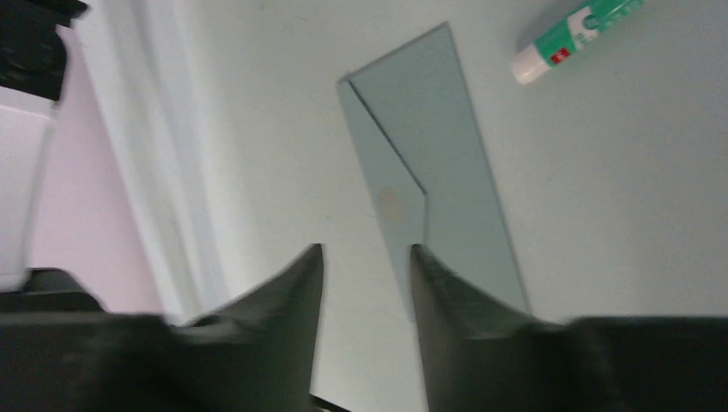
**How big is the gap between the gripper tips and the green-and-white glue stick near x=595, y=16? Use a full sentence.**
The Euclidean distance from the gripper fingertips to the green-and-white glue stick near x=595, y=16 is 16.2 cm.

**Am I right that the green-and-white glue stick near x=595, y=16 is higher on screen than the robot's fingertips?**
Yes.

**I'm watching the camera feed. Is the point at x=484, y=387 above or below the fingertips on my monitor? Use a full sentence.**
The point at x=484, y=387 appears below the fingertips in the picture.

